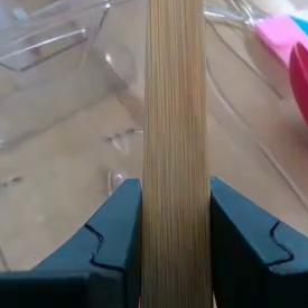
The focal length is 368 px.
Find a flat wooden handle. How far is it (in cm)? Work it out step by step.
Pixel: (176, 69)
Opposite edges: (143, 137), (205, 137)
Span in pixels = 205 - 143 = 62 px
True span ≈ 1.6 cm
Depth = focal length · true span / span in pixels = 368 · 1.6 / 62 = 9.5 cm
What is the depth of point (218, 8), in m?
0.340
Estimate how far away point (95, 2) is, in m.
0.347
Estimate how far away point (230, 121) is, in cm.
27.5
